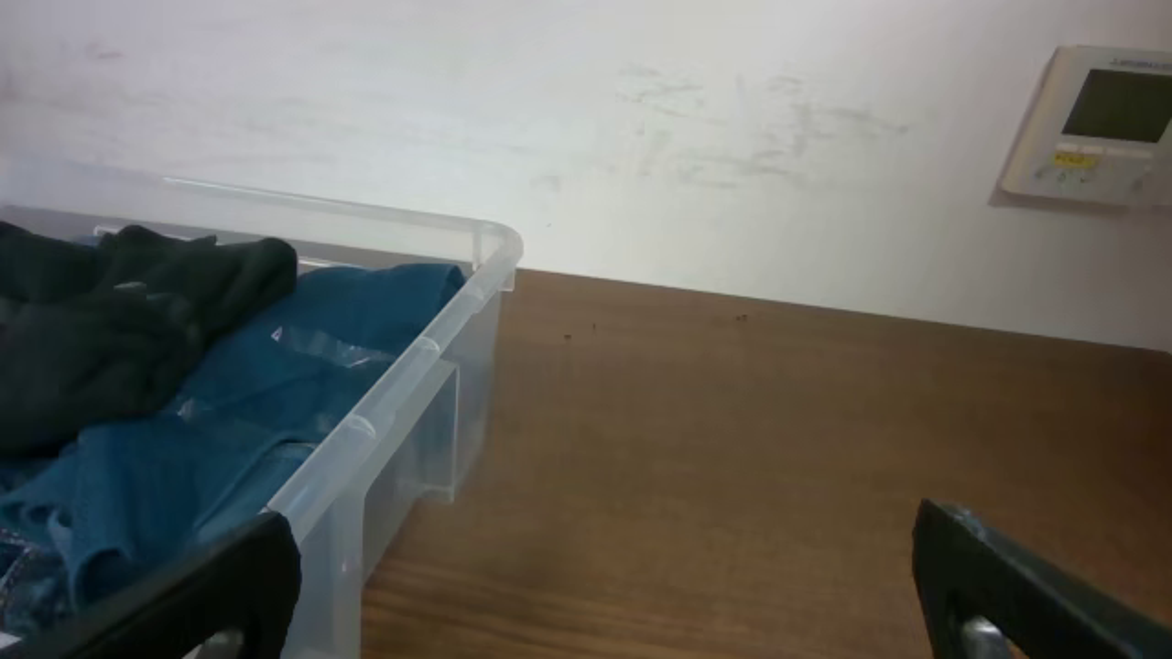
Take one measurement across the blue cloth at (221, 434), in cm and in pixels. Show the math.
Actual size ≈ 20.0 cm
Endpoints: (58, 550), (456, 270)
Size in pixels = √((456 - 58)² + (550 - 270)²) = 487 px
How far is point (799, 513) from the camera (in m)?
0.359
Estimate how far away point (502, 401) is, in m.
0.433
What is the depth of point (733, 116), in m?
0.555
